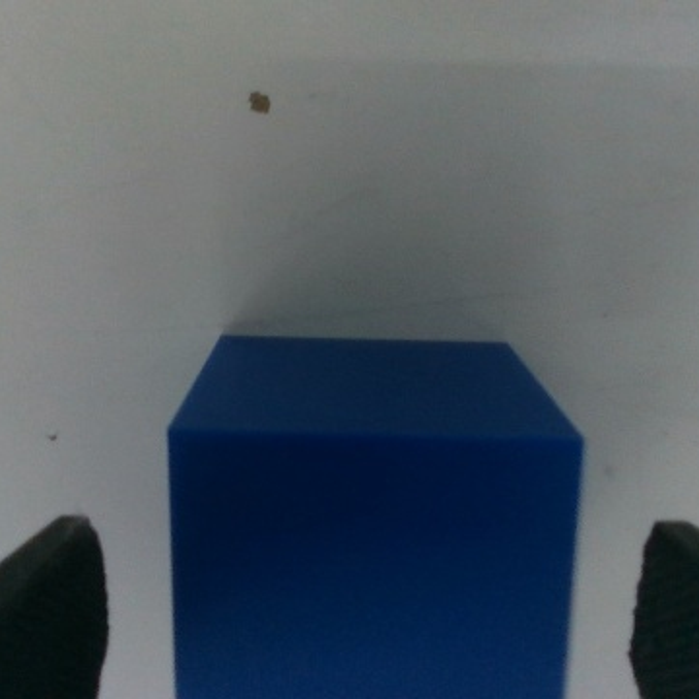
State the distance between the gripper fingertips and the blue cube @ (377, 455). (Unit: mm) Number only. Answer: 18
